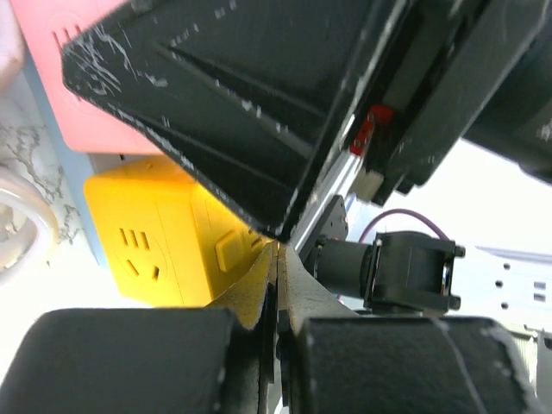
Operator: What's the distance to the surface at (128, 134) from the camera position (inches)? Return JSON.
Robot: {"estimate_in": 4.4}
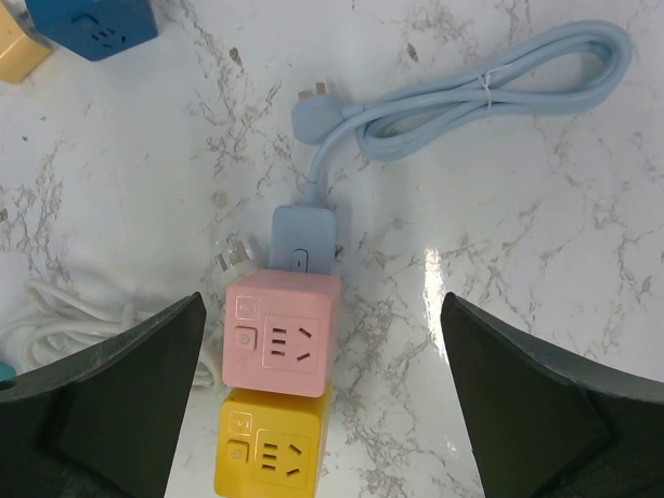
Operator: What's the distance to the surface at (171, 218) from the camera position (inches)? Return JSON.
Robot: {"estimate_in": 12.8}
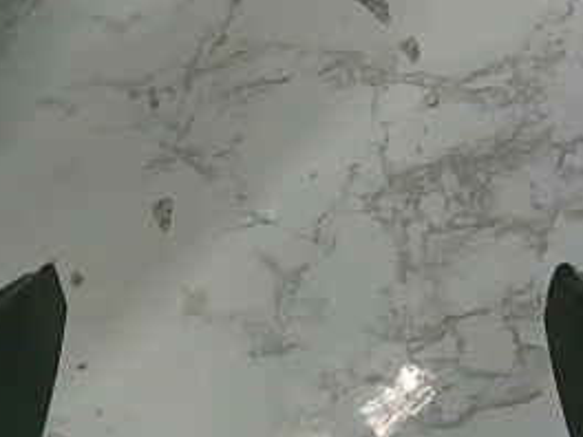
Operator: What's the distance to the surface at (235, 224) from the camera position (inches)? Return JSON.
Robot: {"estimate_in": 10.1}
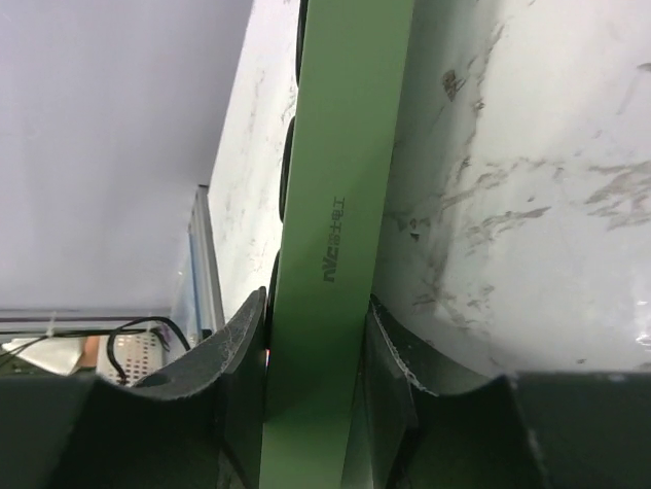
Operator: What's the distance to the surface at (184, 135) from the camera position (inches)? Return JSON.
Robot: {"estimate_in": 18.9}
